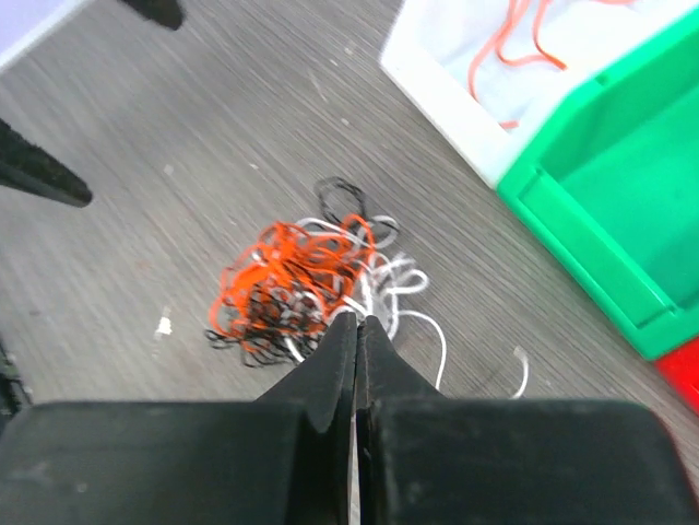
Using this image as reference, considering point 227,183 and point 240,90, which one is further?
point 240,90

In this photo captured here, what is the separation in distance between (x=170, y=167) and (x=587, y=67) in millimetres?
286

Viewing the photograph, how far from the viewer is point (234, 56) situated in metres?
0.387

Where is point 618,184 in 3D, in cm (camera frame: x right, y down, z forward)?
(16.4, -4.8, 28.1)

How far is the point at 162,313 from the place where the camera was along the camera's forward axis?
0.321 meters

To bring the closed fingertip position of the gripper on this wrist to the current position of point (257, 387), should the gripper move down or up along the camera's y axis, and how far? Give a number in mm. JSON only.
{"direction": "down", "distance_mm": 57}

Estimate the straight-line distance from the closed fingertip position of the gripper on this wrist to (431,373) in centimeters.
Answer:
13.6

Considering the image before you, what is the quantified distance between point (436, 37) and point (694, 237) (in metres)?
0.200

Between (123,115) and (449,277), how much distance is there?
0.970 ft

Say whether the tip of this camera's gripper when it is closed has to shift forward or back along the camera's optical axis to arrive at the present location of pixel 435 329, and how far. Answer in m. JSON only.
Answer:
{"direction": "forward", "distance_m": 0.129}

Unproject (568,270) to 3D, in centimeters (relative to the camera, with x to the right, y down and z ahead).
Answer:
(11.6, 0.4, 24.6)

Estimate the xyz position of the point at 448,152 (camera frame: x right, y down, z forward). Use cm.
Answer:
(6.7, -7.4, 31.6)

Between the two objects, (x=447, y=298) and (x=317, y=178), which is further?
(x=317, y=178)

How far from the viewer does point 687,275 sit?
25.6cm

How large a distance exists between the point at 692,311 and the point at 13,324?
1.375ft

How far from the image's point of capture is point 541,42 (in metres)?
0.326

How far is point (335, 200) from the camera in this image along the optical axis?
32.1cm

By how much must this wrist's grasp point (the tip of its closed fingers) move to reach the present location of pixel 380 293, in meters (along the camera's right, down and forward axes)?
(0.016, -0.002, 0.122)

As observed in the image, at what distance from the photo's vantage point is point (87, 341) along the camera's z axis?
1.069 feet

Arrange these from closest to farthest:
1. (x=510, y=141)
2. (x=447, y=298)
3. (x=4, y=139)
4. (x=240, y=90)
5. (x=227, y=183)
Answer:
(x=4, y=139) → (x=510, y=141) → (x=447, y=298) → (x=227, y=183) → (x=240, y=90)

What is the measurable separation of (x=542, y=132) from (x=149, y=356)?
273 mm

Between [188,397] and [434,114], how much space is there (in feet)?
0.764

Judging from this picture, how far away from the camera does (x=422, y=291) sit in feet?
0.943

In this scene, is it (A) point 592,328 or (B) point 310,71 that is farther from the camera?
(B) point 310,71

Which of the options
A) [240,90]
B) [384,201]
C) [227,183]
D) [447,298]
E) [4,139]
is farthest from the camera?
[240,90]

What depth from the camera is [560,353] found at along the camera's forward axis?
0.258 m

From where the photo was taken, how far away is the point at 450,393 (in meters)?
0.264
